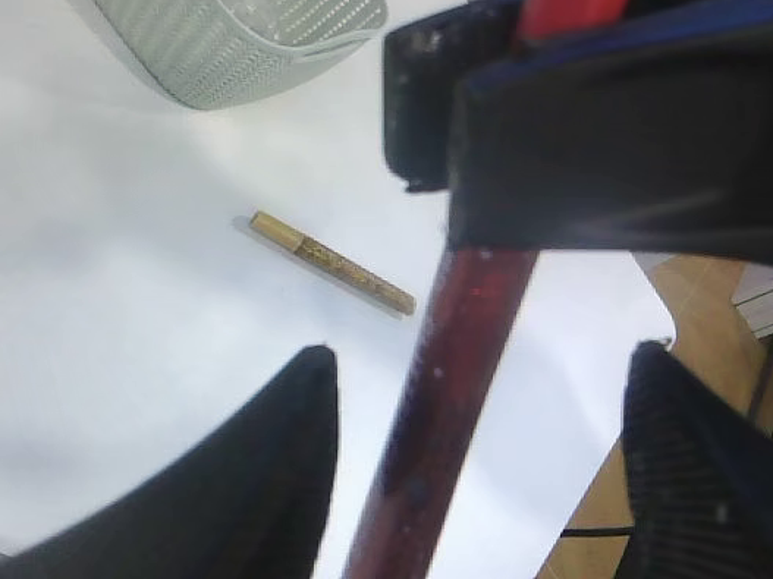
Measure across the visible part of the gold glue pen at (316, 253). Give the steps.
True size: about 12.6 cm
Endpoints: (252, 217), (414, 309)
Size in pixels = sqrt((414 - 252)^2 + (309 - 217)^2) = 186 px
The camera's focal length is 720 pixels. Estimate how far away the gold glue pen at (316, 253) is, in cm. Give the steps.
Distance from the camera = focal length * true size / size in pixels = 720 * 12.6 / 186 = 48.8 cm
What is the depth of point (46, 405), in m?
0.320
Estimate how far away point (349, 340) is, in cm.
45.5
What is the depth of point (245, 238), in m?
0.436
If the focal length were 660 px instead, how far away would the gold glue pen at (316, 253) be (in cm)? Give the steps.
Distance from the camera = focal length * true size / size in pixels = 660 * 12.6 / 186 = 44.7 cm
